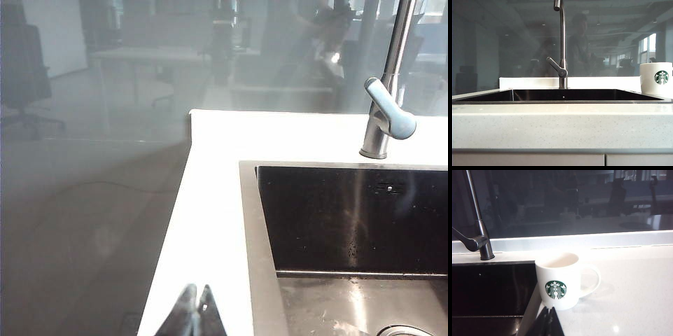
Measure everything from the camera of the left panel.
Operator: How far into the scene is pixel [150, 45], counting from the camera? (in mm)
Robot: 570 mm
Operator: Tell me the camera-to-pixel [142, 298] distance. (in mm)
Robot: 799 mm
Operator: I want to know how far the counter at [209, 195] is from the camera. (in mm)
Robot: 400 mm
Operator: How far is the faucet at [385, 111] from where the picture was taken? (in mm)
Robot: 479 mm
